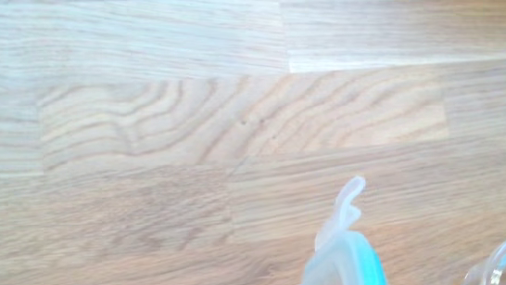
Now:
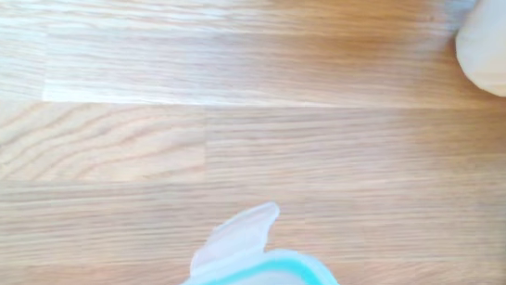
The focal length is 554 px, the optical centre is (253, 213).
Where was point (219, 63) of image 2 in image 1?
[439, 21]
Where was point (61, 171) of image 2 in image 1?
[323, 140]
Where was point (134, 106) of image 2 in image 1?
[374, 70]
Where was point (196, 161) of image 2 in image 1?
[439, 118]
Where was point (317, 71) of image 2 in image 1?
out of view
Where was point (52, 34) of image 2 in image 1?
[284, 4]
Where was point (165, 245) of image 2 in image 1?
[428, 201]
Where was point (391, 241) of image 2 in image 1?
out of view
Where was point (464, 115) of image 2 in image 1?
out of view
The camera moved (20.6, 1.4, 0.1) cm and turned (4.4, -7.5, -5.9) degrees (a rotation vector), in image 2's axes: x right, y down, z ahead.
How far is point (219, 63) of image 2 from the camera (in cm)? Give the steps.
In image 1: (439, 21)
Lens distortion: small
Corrected for the turn = (439, 21) rotated by (-4.4, 7.5, 5.9) degrees = (536, 82)
Disparity in x = 536 - 219 = 317 px
Pixels from centre = 536 - 253 = 283 px
Depth = (focal length * move right - pixels from centre * move ahead) / disparity = (554 * 20.6 - 283 * 0.1) / 317 = (11412.4 - 28.3) / 317 = 11384.1 / 317 = 35.9 cm
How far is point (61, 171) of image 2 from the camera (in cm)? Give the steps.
In image 1: (323, 140)
Lens distortion: small
Corrected for the turn = (323, 140) rotated by (-4.4, 7.5, 5.9) degrees = (403, 193)
Disparity in x = 403 - 61 = 342 px
Pixels from centre = 403 - 253 = 150 px
Depth = (focal length * move right - pixels from centre * move ahead) / disparity = (554 * 20.6 - 150 * 0.1) / 342 = (11412.4 - 15) / 342 = 11397.4 / 342 = 33.3 cm
